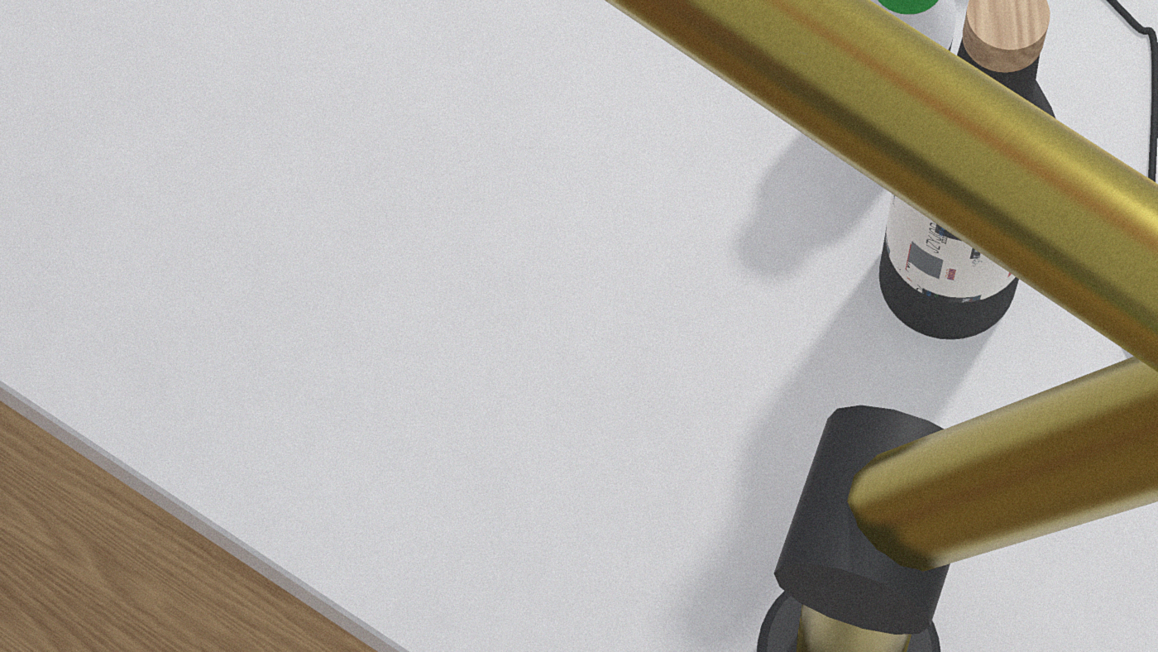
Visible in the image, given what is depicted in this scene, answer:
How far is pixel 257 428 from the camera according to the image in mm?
1206

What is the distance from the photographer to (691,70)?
4.165 feet

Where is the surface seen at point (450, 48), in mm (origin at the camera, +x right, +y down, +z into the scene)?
(-58, -126, 1277)

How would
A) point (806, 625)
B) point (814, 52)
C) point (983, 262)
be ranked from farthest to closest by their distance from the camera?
point (983, 262) → point (806, 625) → point (814, 52)

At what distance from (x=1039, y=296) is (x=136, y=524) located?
1.059m

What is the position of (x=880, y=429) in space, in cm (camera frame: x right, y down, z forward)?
(10.3, 3.6, 96.4)

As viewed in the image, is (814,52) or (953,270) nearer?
(814,52)

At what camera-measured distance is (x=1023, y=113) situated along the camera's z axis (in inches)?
31.18

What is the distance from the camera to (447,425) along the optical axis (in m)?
1.204

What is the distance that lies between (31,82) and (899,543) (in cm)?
52.7

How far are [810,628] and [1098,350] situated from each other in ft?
0.741

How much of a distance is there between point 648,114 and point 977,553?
0.397 meters

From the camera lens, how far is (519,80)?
127.0cm

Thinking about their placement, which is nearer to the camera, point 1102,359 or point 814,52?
point 814,52

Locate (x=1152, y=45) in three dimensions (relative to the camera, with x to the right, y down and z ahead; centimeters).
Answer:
(25.8, -12.6, 126.5)

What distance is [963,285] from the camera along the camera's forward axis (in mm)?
1162

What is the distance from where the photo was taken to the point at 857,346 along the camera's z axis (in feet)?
3.983

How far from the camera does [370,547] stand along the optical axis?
118.3cm

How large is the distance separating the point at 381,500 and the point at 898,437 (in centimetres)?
30.3

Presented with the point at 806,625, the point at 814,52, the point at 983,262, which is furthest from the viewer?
the point at 983,262

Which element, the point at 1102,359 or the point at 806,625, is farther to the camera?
the point at 1102,359

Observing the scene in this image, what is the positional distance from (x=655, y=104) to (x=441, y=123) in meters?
0.097

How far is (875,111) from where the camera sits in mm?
800
